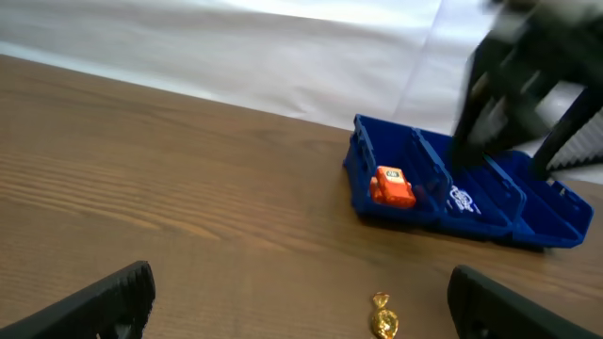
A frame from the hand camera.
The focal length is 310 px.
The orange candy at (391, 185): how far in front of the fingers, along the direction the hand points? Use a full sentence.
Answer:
The orange candy at (391, 185) lies ahead of the gripper tips, along the gripper axis, by 28.1 cm.
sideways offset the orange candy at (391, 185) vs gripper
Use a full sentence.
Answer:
To line the gripper up with the orange candy at (391, 185), it needs to move 10.7 cm to the right.
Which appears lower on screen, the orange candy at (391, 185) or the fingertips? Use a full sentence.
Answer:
The fingertips are lower in the shot.
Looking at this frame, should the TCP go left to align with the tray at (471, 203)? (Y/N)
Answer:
N
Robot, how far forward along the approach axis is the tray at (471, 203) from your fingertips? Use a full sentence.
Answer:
Moving straight along its axis, the tool tip reaches the level of the tray at (471, 203) after 28.9 cm.
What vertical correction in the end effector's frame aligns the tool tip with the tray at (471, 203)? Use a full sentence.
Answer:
The up/down move of the end effector in its own frame that lines it up with the tray at (471, 203) is 14.8 cm down.
